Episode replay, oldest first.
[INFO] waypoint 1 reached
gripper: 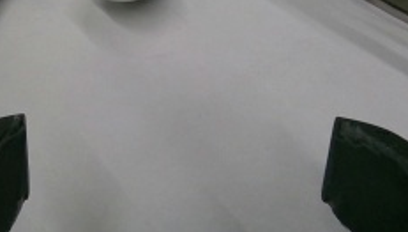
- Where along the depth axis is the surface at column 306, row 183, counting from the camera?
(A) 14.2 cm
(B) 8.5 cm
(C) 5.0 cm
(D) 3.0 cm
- (A)
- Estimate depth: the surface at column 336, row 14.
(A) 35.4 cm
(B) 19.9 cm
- (B)
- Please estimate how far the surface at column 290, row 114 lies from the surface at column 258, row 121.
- 1.3 cm
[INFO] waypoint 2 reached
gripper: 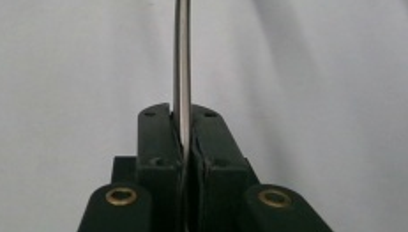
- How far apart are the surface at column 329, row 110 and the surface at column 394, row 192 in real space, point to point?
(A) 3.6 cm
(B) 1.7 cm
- (A)
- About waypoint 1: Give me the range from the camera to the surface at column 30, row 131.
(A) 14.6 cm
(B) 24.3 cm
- (A)
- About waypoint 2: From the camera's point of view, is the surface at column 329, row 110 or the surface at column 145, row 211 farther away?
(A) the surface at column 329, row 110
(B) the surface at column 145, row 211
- (A)
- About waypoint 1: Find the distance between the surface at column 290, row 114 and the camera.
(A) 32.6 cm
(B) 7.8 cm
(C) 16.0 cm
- (C)
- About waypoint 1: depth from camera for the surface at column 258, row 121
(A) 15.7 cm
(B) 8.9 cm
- (A)
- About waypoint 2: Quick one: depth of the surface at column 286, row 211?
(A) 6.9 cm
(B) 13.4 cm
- (A)
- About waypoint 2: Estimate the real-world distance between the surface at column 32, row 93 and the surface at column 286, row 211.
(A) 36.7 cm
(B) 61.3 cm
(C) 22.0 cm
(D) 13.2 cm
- (D)
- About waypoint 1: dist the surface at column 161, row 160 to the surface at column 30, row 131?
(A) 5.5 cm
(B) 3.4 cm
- (A)
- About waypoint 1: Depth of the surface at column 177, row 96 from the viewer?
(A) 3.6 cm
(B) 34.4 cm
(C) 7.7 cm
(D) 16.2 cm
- (D)
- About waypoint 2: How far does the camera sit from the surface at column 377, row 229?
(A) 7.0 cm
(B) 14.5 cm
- (B)
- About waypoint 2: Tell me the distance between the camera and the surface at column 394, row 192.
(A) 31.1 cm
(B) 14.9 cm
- (B)
